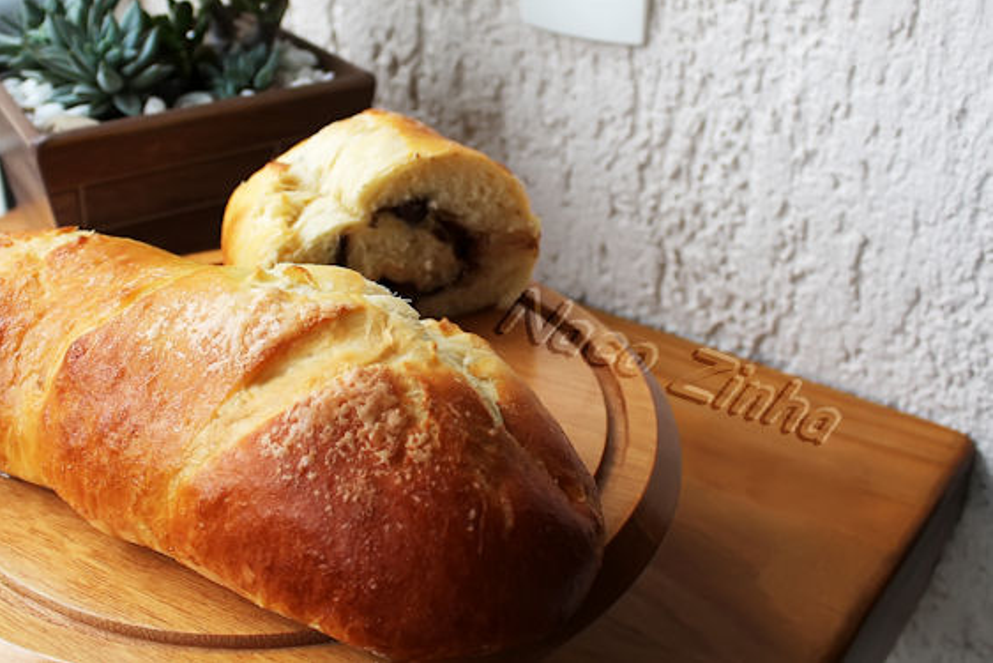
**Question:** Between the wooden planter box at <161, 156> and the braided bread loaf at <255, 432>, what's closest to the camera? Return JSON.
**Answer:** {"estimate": "braided bread loaf"}

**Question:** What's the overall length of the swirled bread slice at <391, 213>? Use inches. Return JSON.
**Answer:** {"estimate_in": 5.2}

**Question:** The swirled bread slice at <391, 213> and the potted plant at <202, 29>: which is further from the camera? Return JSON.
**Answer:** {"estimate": "potted plant"}

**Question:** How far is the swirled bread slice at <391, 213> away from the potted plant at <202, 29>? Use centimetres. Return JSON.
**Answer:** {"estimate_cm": 20.0}

